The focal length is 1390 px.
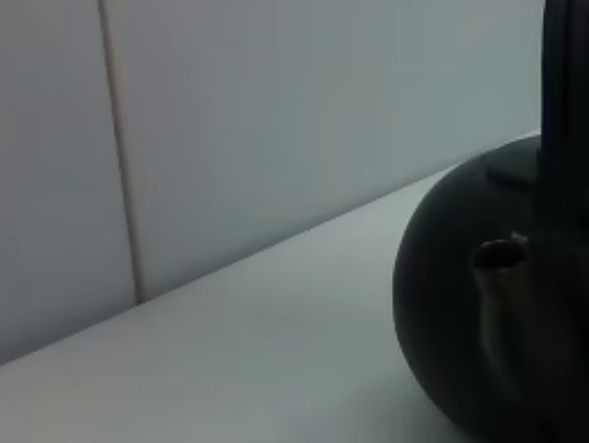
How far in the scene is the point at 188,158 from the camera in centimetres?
61.7

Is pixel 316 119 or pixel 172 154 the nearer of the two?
pixel 172 154

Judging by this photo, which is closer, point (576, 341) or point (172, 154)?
point (576, 341)

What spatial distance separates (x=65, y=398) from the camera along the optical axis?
511 millimetres

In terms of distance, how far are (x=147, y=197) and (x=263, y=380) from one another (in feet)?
0.416

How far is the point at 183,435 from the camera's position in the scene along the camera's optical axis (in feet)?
1.543

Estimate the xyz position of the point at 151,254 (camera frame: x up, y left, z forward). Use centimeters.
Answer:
(-1.5, 6.1, 60.9)

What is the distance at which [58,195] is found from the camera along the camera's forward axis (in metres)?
0.564

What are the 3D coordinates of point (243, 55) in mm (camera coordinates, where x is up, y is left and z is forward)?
(74, 22, 635)

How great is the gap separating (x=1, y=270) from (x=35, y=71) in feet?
0.252

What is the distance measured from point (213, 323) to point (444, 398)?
0.554ft

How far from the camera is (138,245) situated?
1.973 ft

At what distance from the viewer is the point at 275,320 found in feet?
1.863

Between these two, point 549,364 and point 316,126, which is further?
point 316,126

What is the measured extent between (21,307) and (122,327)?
4.1 cm

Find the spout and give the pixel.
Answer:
(507,284)

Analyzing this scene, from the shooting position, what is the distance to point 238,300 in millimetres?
597

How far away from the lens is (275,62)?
0.652 m
